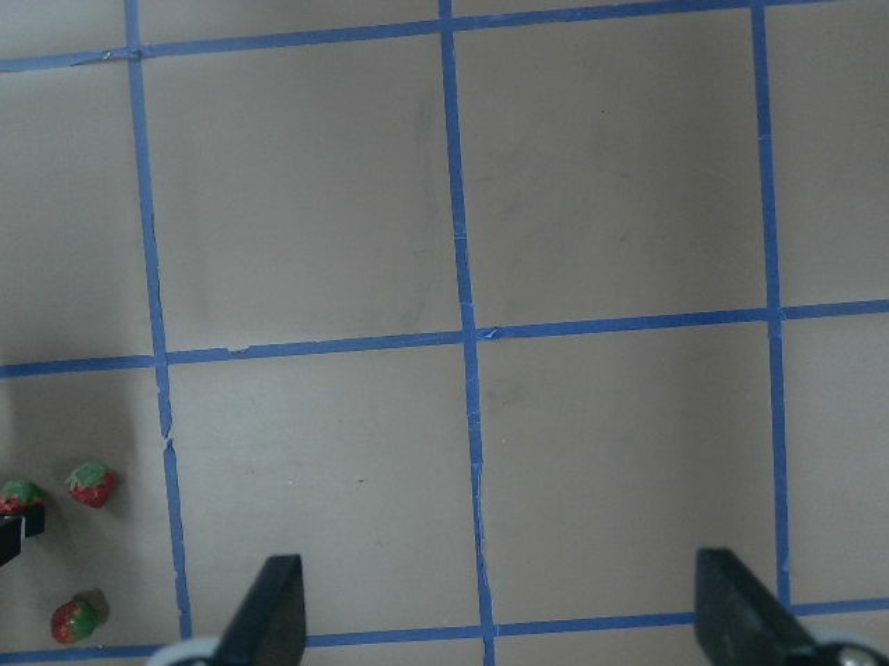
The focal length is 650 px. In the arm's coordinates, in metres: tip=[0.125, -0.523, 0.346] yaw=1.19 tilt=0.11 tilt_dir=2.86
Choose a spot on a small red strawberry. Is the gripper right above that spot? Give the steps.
Small red strawberry: at (90, 482)
Where the gripper would land: (473, 411)
Offset right in the picture ≈ -0.294 m
Offset up in the picture ≈ -0.048 m
Picture right, in the arm's axes = (cos(yaw), sin(yaw)) = (cos(1.19), sin(1.19)) = (0.372, 0.928)
Picture up, in the arm's axes = (-sin(yaw), cos(yaw)) = (-0.928, 0.372)
Move = offset right × picture right + offset up × picture up = -0.294 × (0.372, 0.928) + (-0.048) × (-0.928, 0.372) = (-0.065, -0.291) m
Goal = tip + move = (0.125, -0.523) + (-0.065, -0.291) = (0.060, -0.814) m
Distance to move = √((-0.065)² + (-0.291)²) = 0.298 m
Lined up (within 0.02 m)? 0.298 ≥ 0.02, so no
